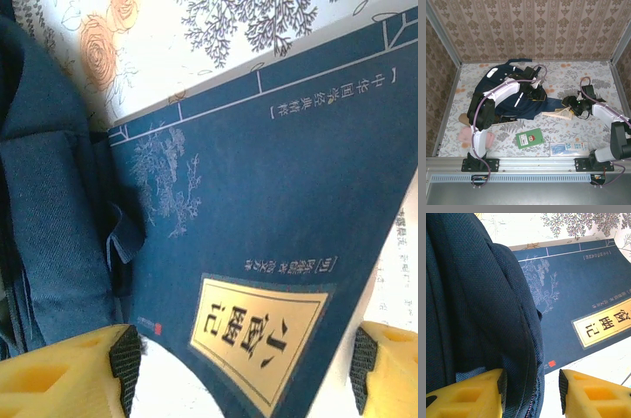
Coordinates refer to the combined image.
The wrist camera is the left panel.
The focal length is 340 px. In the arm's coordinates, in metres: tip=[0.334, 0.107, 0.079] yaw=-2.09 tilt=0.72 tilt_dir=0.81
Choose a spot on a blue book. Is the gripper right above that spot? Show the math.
Blue book: at (286, 199)
Going straight down, the gripper lands at: (299, 293)
Error right in the picture ≈ -0.018 m
Error up in the picture ≈ 0.025 m
Picture right, in the arm's axes = (cos(yaw), sin(yaw)) = (cos(-2.09), sin(-2.09)) = (-0.496, -0.868)
Picture up, in the arm's axes = (-sin(yaw), cos(yaw)) = (0.868, -0.496)
Move = error right × picture right + error up × picture up = -0.018 × (-0.496, -0.868) + 0.025 × (0.868, -0.496) = (0.031, 0.003) m
New position = tip + move = (0.334, 0.107) + (0.031, 0.003) = (0.365, 0.110) m
Length of the move = √(0.031² + 0.003²) = 0.031 m
Lined up (within 0.02 m)? 0.031 ≥ 0.02, so no
